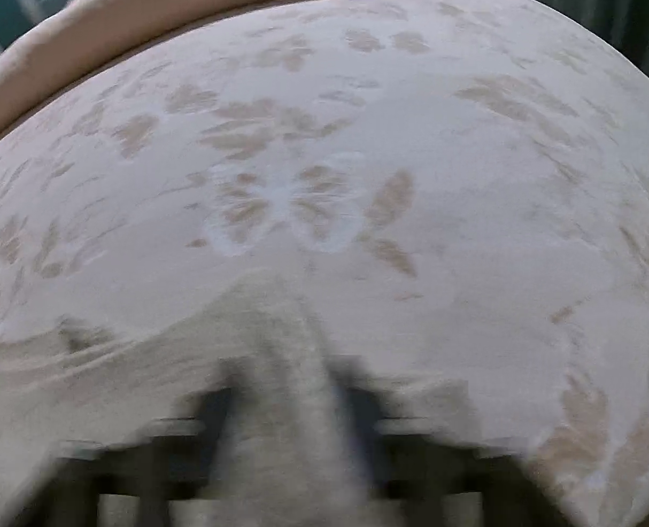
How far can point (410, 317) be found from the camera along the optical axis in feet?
0.515

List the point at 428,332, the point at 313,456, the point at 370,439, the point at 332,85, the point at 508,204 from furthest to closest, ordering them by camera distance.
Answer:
the point at 332,85
the point at 508,204
the point at 428,332
the point at 313,456
the point at 370,439

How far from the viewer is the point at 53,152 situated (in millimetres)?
308

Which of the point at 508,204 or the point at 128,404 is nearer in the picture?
the point at 128,404

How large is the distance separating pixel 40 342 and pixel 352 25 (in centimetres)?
49.5

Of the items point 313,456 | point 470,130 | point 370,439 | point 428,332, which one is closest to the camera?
point 370,439

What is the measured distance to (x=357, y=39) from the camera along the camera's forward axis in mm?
334

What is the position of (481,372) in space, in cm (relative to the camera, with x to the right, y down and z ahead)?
(7.6, 5.0, 13.8)

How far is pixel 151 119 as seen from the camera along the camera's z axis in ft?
0.937

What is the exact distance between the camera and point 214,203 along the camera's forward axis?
20.6 cm

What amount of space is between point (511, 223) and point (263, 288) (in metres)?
0.152

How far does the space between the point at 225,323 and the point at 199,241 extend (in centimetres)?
6.0

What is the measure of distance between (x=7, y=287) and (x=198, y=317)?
22.6 centimetres

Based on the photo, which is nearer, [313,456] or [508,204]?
[313,456]

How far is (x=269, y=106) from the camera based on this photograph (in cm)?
26.3

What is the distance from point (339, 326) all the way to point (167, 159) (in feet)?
0.651

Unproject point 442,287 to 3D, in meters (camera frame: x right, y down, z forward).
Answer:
(0.061, 0.012, 0.162)

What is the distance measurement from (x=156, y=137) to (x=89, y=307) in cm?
17.4

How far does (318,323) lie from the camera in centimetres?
16.1

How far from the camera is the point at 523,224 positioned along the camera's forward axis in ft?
0.581

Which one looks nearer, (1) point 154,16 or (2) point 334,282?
(2) point 334,282

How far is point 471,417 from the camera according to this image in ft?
0.420

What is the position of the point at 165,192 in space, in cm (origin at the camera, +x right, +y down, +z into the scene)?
(-11.6, -5.4, 22.0)
